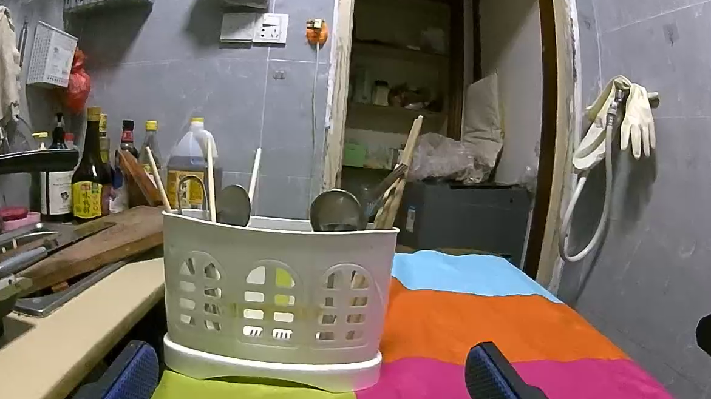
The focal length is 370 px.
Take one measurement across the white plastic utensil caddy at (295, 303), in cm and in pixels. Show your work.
Physical size ~ 17.4 cm
Opposite edges: (165, 291), (384, 312)
Apparent size = sqrt((384 - 165)**2 + (312 - 291)**2) = 220 px
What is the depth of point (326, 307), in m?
0.267
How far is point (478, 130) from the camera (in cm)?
174.3
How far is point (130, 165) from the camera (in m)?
0.729
